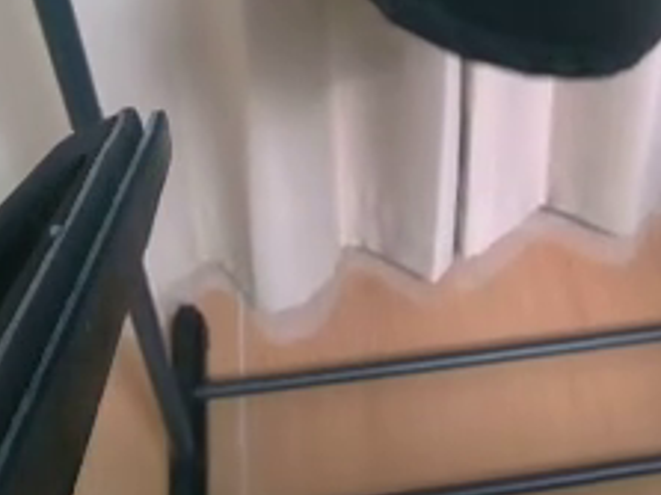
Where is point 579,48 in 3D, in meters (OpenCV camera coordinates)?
(0.124, -0.099, 0.471)

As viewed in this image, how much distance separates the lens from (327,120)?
1119 mm

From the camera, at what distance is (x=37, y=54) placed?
1.00 meters

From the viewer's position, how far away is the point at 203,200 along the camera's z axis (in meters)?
1.20

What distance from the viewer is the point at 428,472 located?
43.10 inches

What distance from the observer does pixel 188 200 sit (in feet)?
3.91

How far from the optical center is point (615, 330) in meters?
1.21

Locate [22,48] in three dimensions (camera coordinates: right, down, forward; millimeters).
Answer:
(-307, -200, 1000)

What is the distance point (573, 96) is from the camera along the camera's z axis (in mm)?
1147

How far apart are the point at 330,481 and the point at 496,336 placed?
28.3 cm

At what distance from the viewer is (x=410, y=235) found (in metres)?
1.23

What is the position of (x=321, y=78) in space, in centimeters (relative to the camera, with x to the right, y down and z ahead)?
(-0.9, -18.7, 107.7)

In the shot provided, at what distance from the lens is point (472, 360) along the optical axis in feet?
3.90

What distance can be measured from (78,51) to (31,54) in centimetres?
35.1
